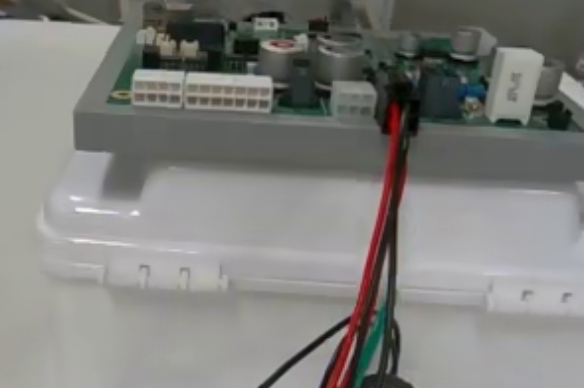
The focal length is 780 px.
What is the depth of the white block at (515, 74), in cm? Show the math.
True size ≈ 2.5 cm
Endpoints: (506, 120), (521, 48)
Size in pixels = √((521 - 506)² + (120 - 48)²) = 74 px
Depth = focal length · true size / size in pixels = 780 · 2.5 / 74 = 26.4 cm
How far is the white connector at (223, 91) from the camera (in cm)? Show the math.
True size ≈ 3.2 cm
Endpoints: (184, 89), (271, 95)
Size in pixels = √((271 - 184)² + (95 - 89)²) = 87 px
Depth = focal length · true size / size in pixels = 780 · 3.2 / 87 = 28.7 cm
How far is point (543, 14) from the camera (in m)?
1.691
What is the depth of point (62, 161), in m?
0.604
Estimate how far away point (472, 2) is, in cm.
171.3
